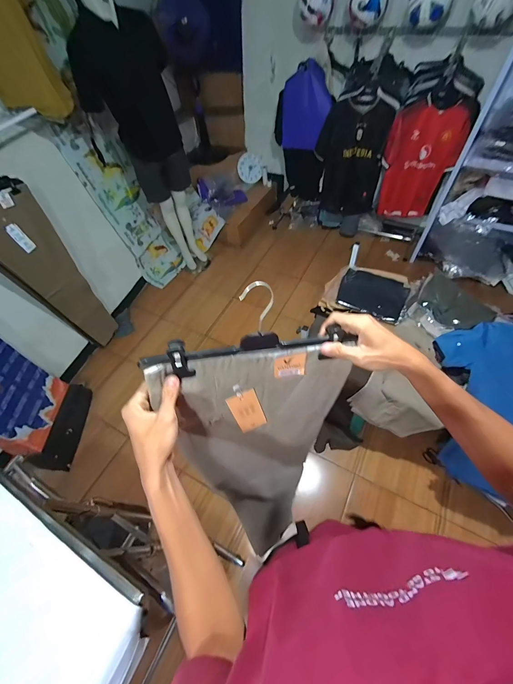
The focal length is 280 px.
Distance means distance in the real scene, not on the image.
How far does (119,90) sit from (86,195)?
2.001 feet

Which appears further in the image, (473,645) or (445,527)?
(445,527)

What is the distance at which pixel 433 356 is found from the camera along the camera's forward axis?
45.73 inches

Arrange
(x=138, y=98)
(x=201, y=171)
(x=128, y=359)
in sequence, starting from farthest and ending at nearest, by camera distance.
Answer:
(x=201, y=171), (x=128, y=359), (x=138, y=98)

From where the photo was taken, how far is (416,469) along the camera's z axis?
1.352m

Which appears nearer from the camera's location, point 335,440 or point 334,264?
point 335,440

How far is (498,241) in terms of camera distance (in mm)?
1789

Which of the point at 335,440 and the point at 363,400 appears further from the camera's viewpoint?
the point at 335,440

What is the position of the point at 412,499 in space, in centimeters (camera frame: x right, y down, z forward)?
(73.3, 74.2, 131.1)

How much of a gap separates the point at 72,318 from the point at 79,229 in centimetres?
55.8

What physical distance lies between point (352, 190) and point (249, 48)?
122.2 cm

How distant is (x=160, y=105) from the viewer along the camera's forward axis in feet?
4.721

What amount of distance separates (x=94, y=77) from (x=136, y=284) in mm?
1134

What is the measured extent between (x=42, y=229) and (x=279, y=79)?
196.5 cm

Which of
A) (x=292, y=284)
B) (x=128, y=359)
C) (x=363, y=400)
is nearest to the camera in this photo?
(x=363, y=400)

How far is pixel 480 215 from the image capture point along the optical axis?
1.671 metres

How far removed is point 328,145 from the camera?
1.854 m

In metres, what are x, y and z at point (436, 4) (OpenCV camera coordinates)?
(0.834, -1.562, 1.289)

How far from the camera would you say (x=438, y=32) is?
4.814 ft

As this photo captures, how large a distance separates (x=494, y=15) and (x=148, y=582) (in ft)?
7.798

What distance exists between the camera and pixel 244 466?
0.677m

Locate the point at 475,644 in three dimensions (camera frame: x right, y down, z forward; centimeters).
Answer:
(13.4, 18.5, 17.1)

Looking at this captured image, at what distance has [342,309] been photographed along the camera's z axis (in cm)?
134.2
